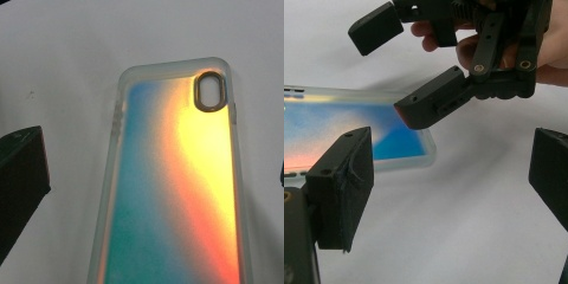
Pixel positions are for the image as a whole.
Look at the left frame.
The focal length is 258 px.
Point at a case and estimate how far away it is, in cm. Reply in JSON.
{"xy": [180, 189], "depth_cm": 14.2}
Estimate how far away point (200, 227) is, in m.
0.130
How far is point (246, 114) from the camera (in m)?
0.156
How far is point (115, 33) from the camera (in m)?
0.220
